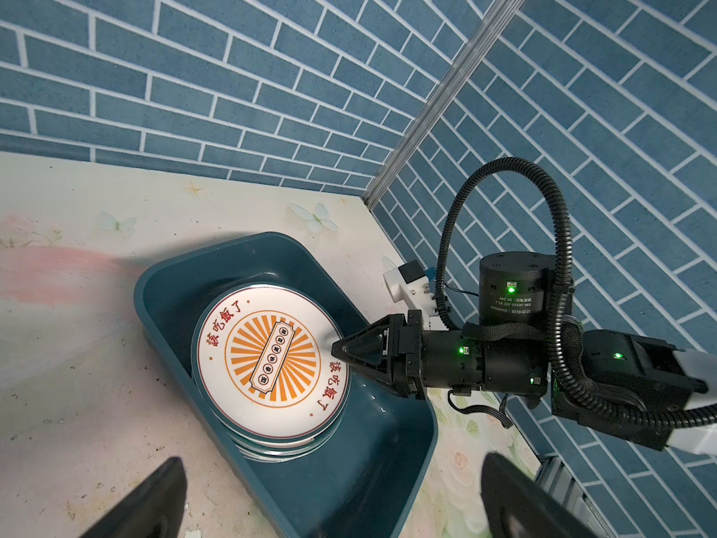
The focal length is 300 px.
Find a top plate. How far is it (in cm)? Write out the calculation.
Position in the image: (273, 379)
Opposite edges: (252, 285), (286, 440)
Size in pixels = √((286 − 252)² + (440 − 285)²) = 159 px
Physical size ≈ 16.4 cm
Distance from the camera = focal length × physical size / size in pixels = 300 × 16.4 / 159 = 30.9 cm
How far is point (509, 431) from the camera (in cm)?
59.9
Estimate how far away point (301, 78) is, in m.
0.521
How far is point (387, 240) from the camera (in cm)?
77.5
